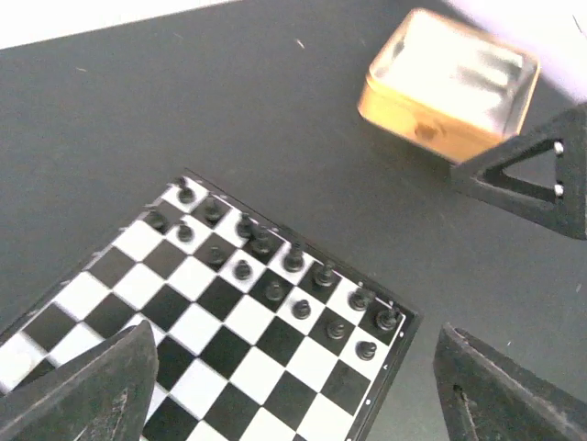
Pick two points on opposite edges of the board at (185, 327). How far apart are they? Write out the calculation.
Real size ≈ 27.4 cm
Edge pixels: (75, 272), (371, 421)
Size in the image = √((371 − 75)² + (421 − 272)²) = 331 px
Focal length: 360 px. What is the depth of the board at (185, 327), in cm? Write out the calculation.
Distance = focal length × real size ÷ size in the image = 360 × 27.4 ÷ 331 = 29.8 cm
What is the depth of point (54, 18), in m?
0.50
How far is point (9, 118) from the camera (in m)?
0.41
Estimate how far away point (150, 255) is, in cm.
32.3
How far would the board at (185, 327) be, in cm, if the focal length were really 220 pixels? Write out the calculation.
Distance = focal length × real size ÷ size in the image = 220 × 27.4 ÷ 331 = 18.2 cm
